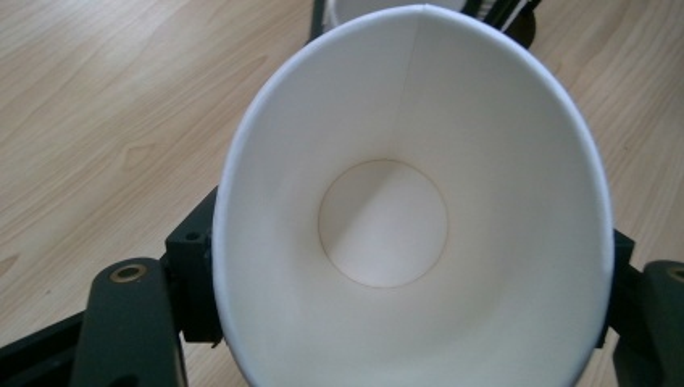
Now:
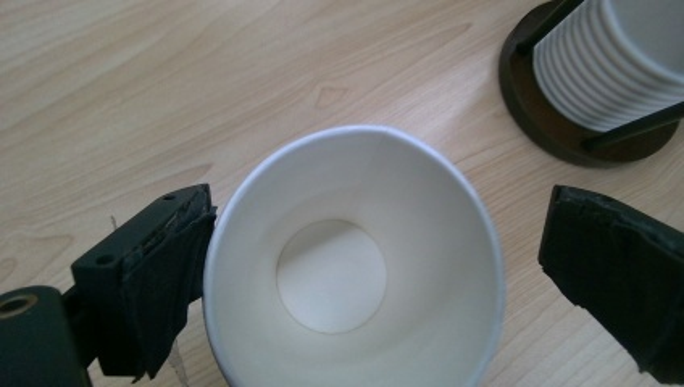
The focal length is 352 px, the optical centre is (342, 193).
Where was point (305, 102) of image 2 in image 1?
[113, 167]
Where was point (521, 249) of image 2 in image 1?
hidden
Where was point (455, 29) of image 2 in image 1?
[253, 64]
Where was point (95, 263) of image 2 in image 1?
on the gripper
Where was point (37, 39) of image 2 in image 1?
out of view
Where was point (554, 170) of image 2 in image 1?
hidden
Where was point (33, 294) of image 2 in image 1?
on the gripper
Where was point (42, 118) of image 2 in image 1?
out of view
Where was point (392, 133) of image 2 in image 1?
moved
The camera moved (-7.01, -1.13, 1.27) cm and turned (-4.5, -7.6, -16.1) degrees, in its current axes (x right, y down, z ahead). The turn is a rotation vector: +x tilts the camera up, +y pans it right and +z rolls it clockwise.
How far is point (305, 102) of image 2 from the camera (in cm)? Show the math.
In image 1: (113, 167)
Lens distortion: small
Corrected for the turn = (113, 167) rotated by (4.5, 7.6, 16.1) degrees = (190, 89)
Disparity in x = 190 − 305 = -115 px
Pixels from centre = 190 − 342 = -152 px
Depth = (focal length × move right − pixels from centre × move ahead) / disparity = (352 × (-7.01) − (-152) × 1.27) / (-115) = (-2467.52 − (-193.04)) / (-115) = -2274.48 / (-115) = 19.8 cm
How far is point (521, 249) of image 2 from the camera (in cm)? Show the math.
In image 1: hidden, so can't triangulate
Depth by eye ≈ 18.4 cm
